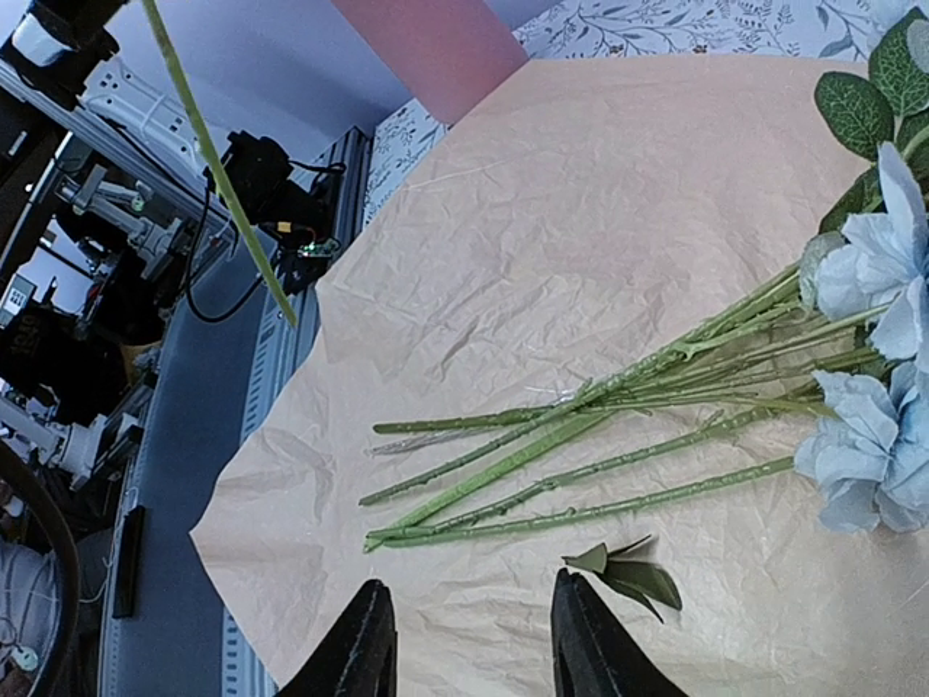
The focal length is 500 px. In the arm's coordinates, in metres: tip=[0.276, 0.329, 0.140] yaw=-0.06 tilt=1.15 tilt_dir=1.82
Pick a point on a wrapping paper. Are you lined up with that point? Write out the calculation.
Wrapping paper: pixel (611, 199)
Where the gripper would land if lowered straight down: (643, 610)
Gap right in the picture ≈ 0.029 m (measured in the arm's xy plane; from this camera angle, the point appears left of the landing spot)
Gap up in the picture ≈ 0.230 m
Picture right, in the arm's axes = (cos(yaw), sin(yaw)) = (cos(-0.06), sin(-0.06)) = (0.998, -0.060)
Picture up, in the arm's axes = (-sin(yaw), cos(yaw)) = (0.060, 0.998)
Move = gap right · picture right + gap up · picture up = 0.029 · (0.998, -0.060) + 0.230 · (0.060, 0.998) = (0.043, 0.228) m
Target = tip + move = (0.276, 0.329) + (0.043, 0.228) = (0.319, 0.557) m
Distance to move = √(0.043² + 0.228²) = 0.232 m
Lined up (within 0.02 m)? 0.232 ≥ 0.02, so no
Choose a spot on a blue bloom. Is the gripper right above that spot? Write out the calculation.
Blue bloom: pixel (865, 456)
Where the gripper would land if lowered straight down: (643, 610)
Gap right in the picture ≈ 0.096 m
Gap up in the picture ≈ 0.028 m
Picture right, in the arm's axes = (cos(yaw), sin(yaw)) = (cos(-0.06), sin(-0.06)) = (0.998, -0.060)
Picture up, in the arm's axes = (-sin(yaw), cos(yaw)) = (0.060, 0.998)
Move = gap right · picture right + gap up · picture up = 0.096 · (0.998, -0.060) + 0.028 · (0.060, 0.998) = (0.097, 0.022) m
Target = tip + move = (0.276, 0.329) + (0.097, 0.022) = (0.373, 0.351) m
Distance to move = √(0.097² + 0.022²) = 0.099 m
Lined up (within 0.02 m)? 0.099 ≥ 0.02, so no
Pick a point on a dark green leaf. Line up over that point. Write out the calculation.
Dark green leaf: pixel (591, 559)
Where the gripper would land if lowered straight down: (643, 610)
Gap right in the picture ≈ -0.018 m
Gap up in the picture ≈ 0.025 m
Picture right, in the arm's axes = (cos(yaw), sin(yaw)) = (cos(-0.06), sin(-0.06)) = (0.998, -0.060)
Picture up, in the arm's axes = (-sin(yaw), cos(yaw)) = (0.060, 0.998)
Move = gap right · picture right + gap up · picture up = -0.018 · (0.998, -0.060) + 0.025 · (0.060, 0.998) = (-0.016, 0.026) m
Target = tip + move = (0.276, 0.329) + (-0.016, 0.026) = (0.260, 0.355) m
Distance to move = √((-0.016)² + 0.026²) = 0.031 m
Lined up before moving (within 0.02 m)? 0.031 ≥ 0.02, so no
